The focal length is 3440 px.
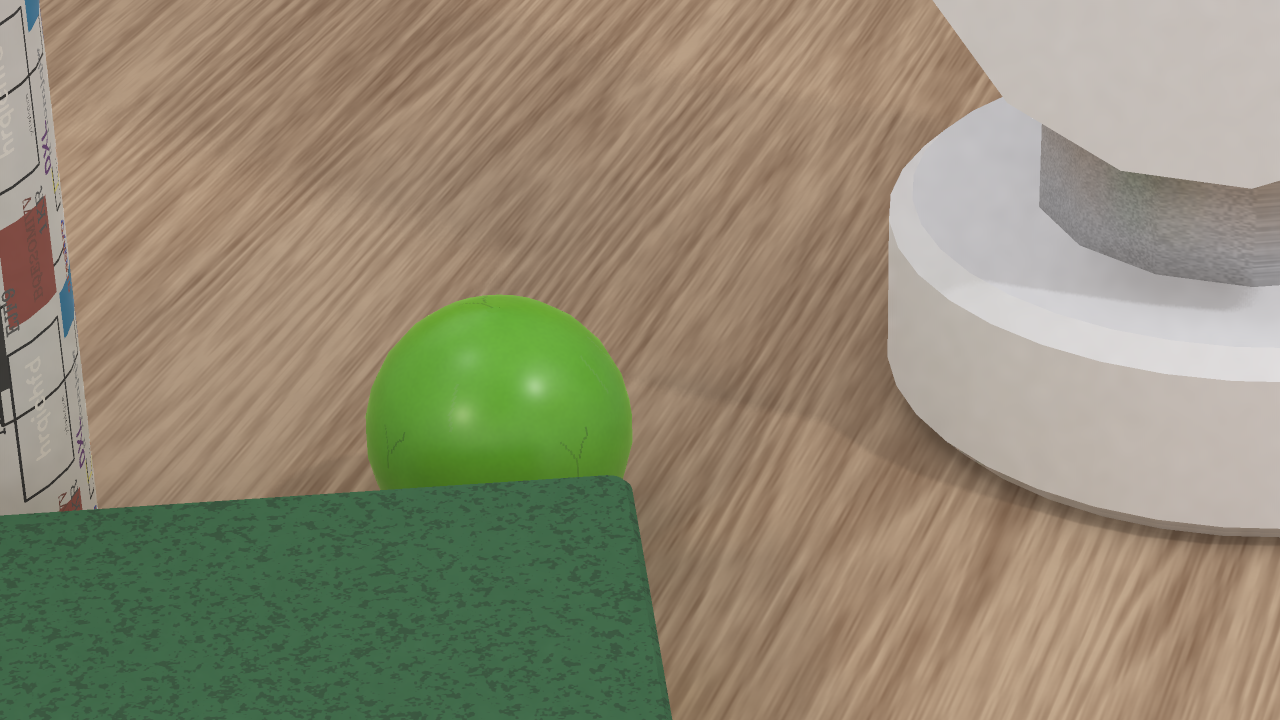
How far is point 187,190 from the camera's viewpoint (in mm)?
690

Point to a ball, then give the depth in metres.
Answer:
(497, 399), 0.535 metres

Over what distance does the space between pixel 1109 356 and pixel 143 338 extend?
0.611ft

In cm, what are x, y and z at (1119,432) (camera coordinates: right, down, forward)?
(7.8, 1.2, 55.6)

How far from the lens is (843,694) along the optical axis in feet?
1.721

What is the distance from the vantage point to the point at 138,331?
636mm

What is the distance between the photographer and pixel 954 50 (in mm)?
743

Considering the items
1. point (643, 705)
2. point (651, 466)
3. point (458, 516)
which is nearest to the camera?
point (643, 705)

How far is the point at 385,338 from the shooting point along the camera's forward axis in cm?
63.2

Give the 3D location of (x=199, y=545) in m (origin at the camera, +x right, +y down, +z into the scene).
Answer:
(-0.064, 0.027, 0.502)

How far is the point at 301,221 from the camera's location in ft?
2.218

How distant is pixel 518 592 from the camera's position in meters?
0.488

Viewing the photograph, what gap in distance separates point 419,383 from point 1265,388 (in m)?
0.134

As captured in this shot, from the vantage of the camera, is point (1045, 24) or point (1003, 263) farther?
point (1003, 263)

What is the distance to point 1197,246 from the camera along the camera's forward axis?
56.5 centimetres

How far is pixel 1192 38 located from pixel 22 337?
185mm

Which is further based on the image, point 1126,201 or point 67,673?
point 1126,201

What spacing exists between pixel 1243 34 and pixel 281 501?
0.536ft
